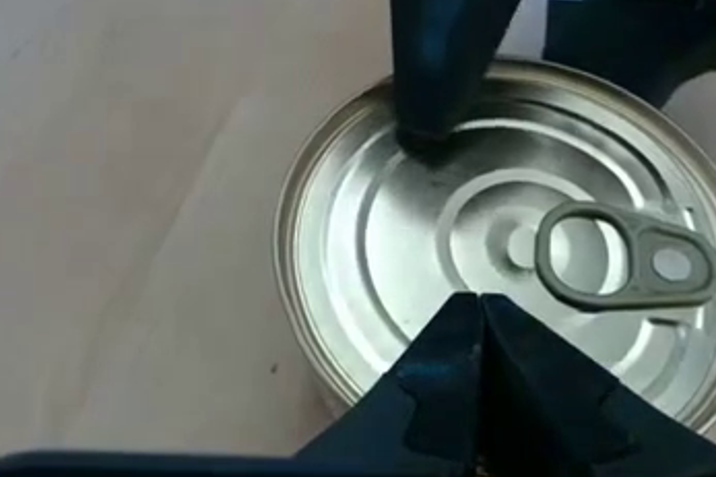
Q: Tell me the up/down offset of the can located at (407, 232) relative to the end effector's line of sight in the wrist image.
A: The can located at (407, 232) is 1.0 cm up.
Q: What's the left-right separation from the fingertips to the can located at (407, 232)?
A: Just about 0.9 cm left.
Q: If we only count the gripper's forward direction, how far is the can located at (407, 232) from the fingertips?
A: The can located at (407, 232): 1.7 cm.
